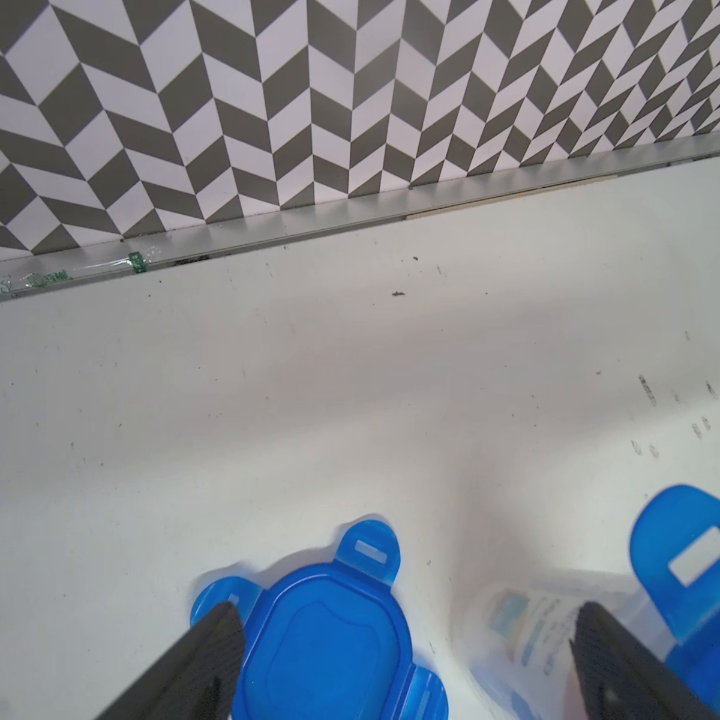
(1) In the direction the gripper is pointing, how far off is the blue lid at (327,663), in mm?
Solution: 55 mm
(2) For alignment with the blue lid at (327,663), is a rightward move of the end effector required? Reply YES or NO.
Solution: NO
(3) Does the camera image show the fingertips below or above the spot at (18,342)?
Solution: below
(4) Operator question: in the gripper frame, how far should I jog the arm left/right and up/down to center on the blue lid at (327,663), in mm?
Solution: 30 mm left, 113 mm down
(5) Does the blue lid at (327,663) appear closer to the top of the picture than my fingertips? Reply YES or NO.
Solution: NO
